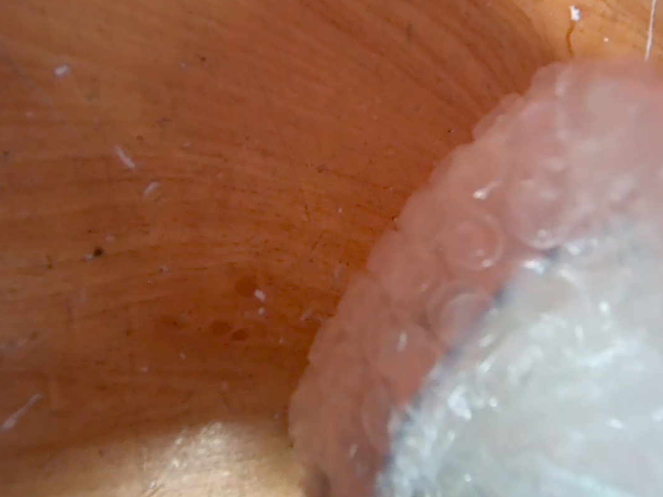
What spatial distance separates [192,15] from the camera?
0.09m

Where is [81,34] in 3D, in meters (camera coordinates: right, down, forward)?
(-0.048, -0.039, 0.081)

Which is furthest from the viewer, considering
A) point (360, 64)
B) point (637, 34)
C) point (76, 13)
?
point (637, 34)

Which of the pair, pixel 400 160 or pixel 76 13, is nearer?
pixel 76 13

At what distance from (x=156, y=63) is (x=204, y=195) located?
0.089 feet

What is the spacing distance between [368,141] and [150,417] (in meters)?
0.08

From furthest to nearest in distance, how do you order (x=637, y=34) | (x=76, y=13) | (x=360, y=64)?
(x=637, y=34) > (x=360, y=64) > (x=76, y=13)

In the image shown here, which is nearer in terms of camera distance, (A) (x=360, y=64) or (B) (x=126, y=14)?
(B) (x=126, y=14)

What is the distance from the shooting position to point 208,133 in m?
0.09

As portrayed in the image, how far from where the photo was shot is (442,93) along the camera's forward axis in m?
0.12

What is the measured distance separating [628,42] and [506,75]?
6.3 cm

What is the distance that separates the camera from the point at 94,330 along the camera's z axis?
0.09 meters

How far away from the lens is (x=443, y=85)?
118mm

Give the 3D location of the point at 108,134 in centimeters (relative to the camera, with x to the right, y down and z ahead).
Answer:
(-4.5, -2.2, 8.6)

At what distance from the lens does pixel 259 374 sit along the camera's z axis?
110 millimetres

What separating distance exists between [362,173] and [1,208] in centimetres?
7.7

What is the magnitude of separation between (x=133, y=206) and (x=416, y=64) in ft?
0.26

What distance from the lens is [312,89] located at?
102 mm

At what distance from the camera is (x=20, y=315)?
0.09 meters

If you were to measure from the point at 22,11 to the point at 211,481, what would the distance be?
0.341 feet

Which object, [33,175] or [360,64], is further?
[360,64]

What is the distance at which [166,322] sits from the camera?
9.8cm

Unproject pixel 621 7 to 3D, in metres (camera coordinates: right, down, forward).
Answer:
(0.105, -0.082, 0.143)
